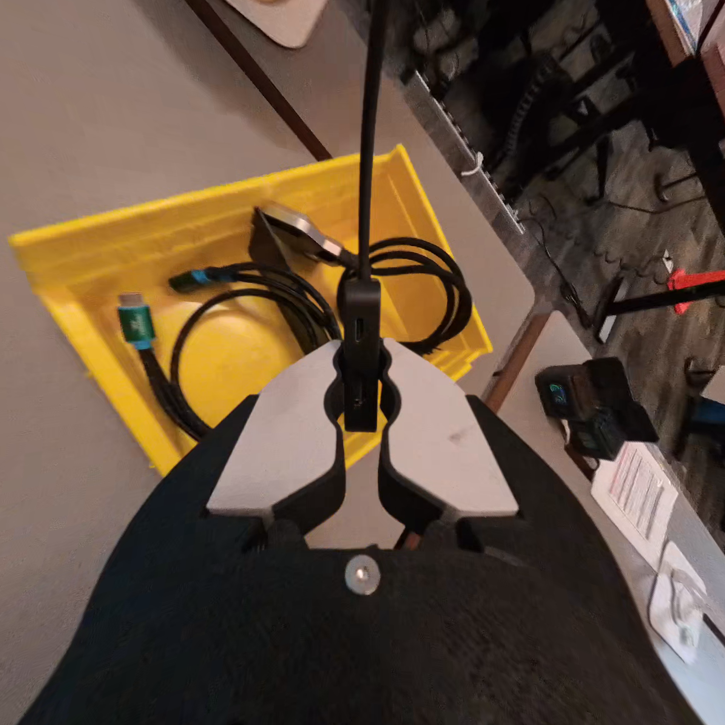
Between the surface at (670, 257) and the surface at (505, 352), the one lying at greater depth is the surface at (670, 257).
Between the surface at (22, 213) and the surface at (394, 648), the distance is 36 cm.
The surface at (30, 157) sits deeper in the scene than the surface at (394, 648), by 19 cm.
